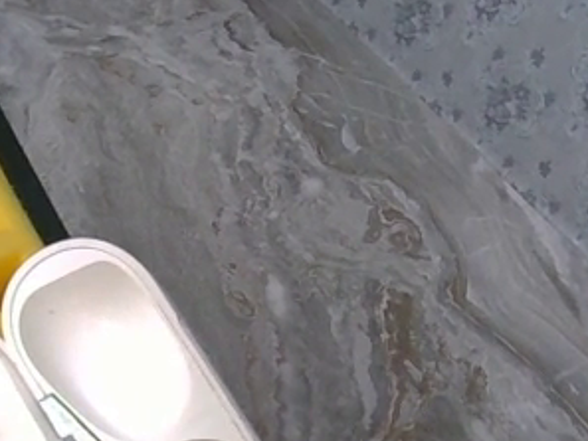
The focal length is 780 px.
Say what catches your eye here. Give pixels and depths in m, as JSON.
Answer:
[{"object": "white charging case", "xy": [70, 412], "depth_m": 0.092}]

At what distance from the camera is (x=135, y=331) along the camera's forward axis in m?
0.101

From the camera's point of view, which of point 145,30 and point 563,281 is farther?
point 145,30

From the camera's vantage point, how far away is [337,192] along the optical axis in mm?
577

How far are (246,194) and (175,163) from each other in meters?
0.055

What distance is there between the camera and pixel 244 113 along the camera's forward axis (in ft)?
1.988

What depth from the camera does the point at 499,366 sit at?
1.676 feet

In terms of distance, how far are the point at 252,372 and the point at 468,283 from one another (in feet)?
0.611

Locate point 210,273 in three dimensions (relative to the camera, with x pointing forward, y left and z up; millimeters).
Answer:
(487, 53, -34)

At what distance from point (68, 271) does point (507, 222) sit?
551 millimetres

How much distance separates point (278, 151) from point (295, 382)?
7.87 inches

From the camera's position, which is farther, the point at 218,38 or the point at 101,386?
the point at 218,38

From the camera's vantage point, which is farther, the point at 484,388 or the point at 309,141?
the point at 309,141

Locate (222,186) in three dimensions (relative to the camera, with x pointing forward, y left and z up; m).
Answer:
(0.544, 0.050, 0.023)

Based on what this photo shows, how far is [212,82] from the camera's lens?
2.030 feet

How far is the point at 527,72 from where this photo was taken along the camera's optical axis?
2.103 feet

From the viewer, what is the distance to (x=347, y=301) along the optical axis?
50.8 cm

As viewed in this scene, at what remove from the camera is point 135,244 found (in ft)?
1.588
